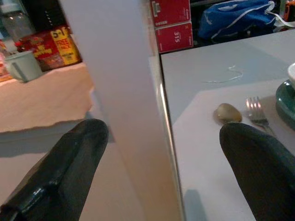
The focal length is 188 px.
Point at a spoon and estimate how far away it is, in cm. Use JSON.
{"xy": [228, 112], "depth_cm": 31.4}
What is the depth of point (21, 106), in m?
0.38
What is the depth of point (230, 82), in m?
0.42
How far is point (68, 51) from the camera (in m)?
0.57
